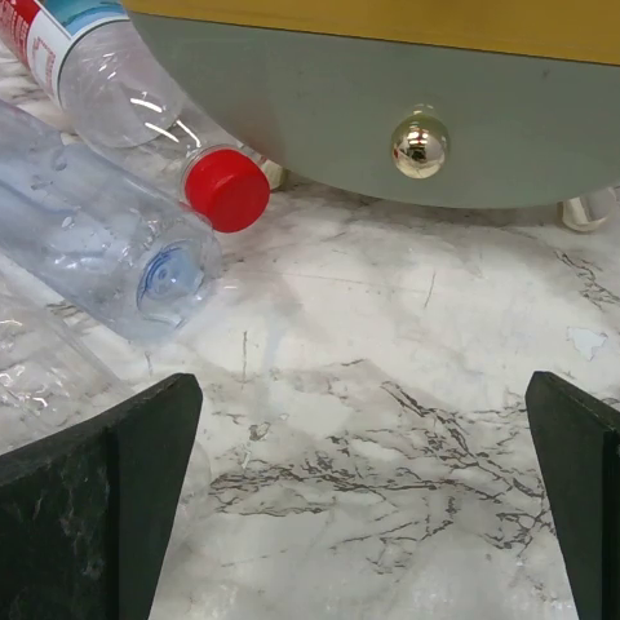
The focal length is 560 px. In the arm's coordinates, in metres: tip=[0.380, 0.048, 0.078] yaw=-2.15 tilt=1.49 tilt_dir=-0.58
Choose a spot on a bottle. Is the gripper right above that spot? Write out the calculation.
Bottle: at (85, 226)
Going straight down, the gripper lands at: (365, 468)
Offset right in the picture ≈ -0.103 m
Offset up in the picture ≈ 0.076 m
Picture right, in the arm's axes = (cos(yaw), sin(yaw)) = (cos(-2.15), sin(-2.15)) = (-0.547, -0.837)
Picture up, in the arm's axes = (-sin(yaw), cos(yaw)) = (0.837, -0.547)
Move = offset right × picture right + offset up × picture up = -0.103 × (-0.547, -0.837) + 0.076 × (0.837, -0.547) = (0.120, 0.045) m
Target = tip + move = (0.380, 0.048) + (0.120, 0.045) = (0.500, 0.093) m
Length of the move = √(0.120² + 0.045²) = 0.128 m
Lined up (within 0.02 m)? 0.128 ≥ 0.02, so no
